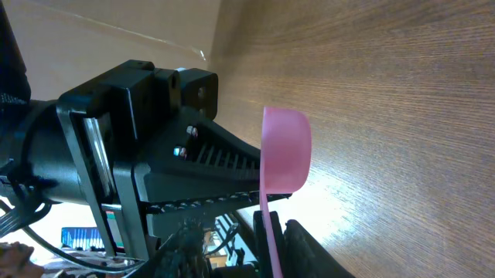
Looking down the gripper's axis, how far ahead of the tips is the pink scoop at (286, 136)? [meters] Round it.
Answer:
I'd say 0.04 meters.
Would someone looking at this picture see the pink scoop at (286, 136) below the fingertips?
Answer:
No.
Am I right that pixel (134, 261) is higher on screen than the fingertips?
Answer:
No.
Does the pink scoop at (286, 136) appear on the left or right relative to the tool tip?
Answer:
The answer is right.
